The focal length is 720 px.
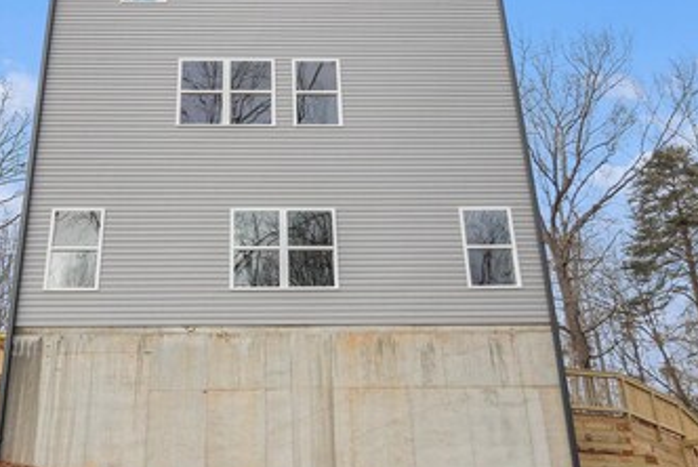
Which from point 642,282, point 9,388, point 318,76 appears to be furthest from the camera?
point 642,282

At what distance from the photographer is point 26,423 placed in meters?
10.5

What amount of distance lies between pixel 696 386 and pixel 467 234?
30168 mm

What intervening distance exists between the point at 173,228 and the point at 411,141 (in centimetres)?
441

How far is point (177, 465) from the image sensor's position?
10462 millimetres

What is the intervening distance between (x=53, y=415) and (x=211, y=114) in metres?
5.59

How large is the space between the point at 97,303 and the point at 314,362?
3.52 meters

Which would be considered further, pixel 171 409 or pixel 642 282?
pixel 642 282

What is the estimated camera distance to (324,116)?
12.8 metres

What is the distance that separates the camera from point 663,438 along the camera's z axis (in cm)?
1613

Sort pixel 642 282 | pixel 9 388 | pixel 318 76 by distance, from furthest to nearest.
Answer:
pixel 642 282, pixel 318 76, pixel 9 388

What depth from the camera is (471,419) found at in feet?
37.1

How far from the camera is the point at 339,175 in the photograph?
40.6ft

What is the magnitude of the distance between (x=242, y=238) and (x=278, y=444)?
10.8 ft

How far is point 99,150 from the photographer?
1194cm

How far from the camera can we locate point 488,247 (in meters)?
12.3

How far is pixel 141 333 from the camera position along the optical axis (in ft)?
36.1

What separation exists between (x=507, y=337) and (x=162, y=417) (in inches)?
217

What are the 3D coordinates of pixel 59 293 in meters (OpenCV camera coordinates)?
(-4.61, 0.95, 11.08)

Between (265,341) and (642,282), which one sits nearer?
(265,341)

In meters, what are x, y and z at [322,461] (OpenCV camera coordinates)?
(-0.42, 3.36, 10.79)

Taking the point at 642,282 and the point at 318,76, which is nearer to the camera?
the point at 318,76

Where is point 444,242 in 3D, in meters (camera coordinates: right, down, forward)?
(1.55, 0.14, 12.14)
